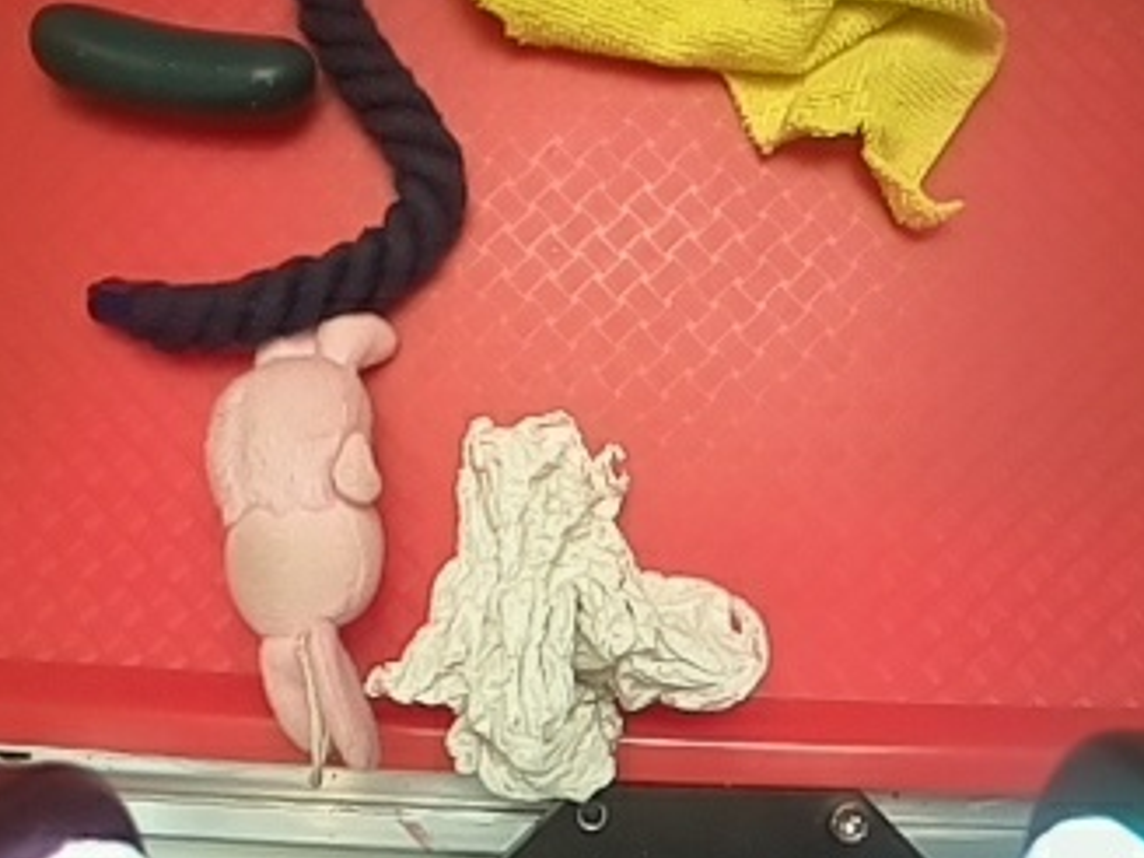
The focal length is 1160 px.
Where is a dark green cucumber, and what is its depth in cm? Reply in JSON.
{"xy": [173, 64], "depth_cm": 28.0}
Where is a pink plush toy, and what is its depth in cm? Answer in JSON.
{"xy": [299, 499], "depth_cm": 25.6}
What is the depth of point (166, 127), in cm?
29.9
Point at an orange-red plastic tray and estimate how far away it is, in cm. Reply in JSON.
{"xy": [1131, 520], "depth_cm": 28.5}
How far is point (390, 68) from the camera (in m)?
0.286
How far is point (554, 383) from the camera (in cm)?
29.1
